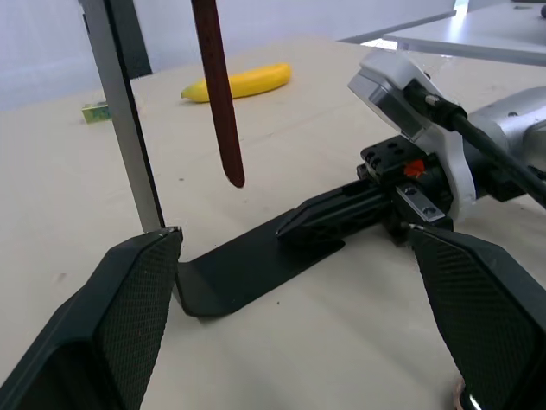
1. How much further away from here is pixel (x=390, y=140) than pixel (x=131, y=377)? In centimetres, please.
17.3
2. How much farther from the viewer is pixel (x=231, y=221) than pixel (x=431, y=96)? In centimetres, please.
11.7
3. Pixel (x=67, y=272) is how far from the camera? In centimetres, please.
25.2
